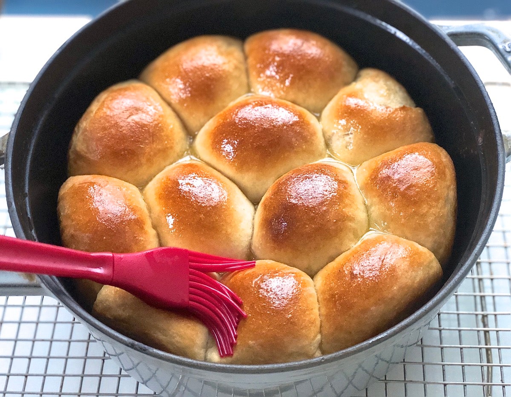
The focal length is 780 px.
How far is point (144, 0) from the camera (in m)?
0.475
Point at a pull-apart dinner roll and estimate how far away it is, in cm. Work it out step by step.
Position in the image: (102, 221)
Opposite edges: (90, 306), (97, 175)
Size in pixels = √((97 − 90)² + (306 − 175)²) = 131 px
True size ≈ 7.1 cm
Depth = focal length × true size ÷ size in pixels = 780 × 7.1 ÷ 131 = 42.3 cm
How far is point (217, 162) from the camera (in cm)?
44.2
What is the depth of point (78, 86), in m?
0.471
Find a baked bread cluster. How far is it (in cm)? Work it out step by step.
Position in the image: (265, 191)
Opposite edges: (69, 155), (452, 228)
Size in pixels = √((452 − 69)² + (228 − 155)²) = 390 px
True size ≈ 21.3 cm
Depth = focal length × true size ÷ size in pixels = 780 × 21.3 ÷ 390 = 42.6 cm
